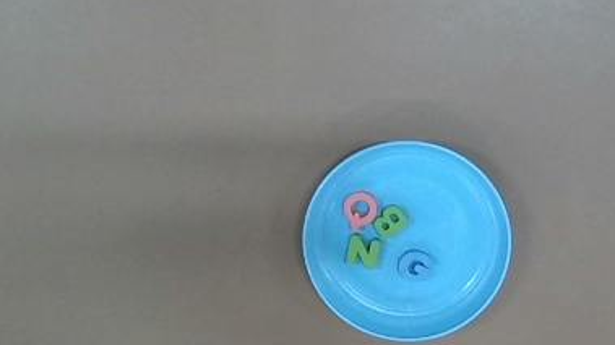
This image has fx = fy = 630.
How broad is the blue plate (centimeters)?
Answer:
about 19.8 cm
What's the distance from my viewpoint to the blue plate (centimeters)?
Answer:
about 61.3 cm
